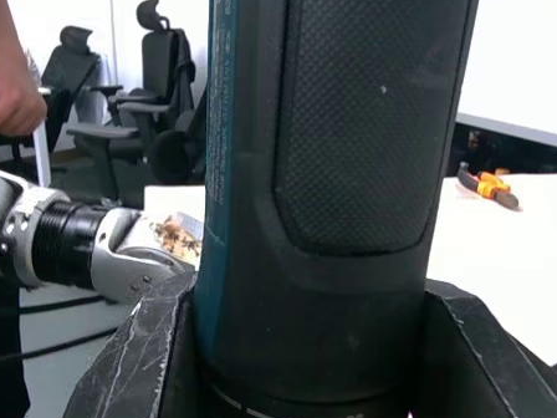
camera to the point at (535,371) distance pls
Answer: Approx. 0.063 metres
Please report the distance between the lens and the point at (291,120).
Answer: Approx. 0.062 metres
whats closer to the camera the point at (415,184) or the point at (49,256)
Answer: The point at (415,184)
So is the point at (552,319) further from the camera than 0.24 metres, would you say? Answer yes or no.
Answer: Yes
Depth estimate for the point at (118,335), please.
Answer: Approx. 0.069 metres
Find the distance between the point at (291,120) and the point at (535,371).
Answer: Approx. 0.045 metres
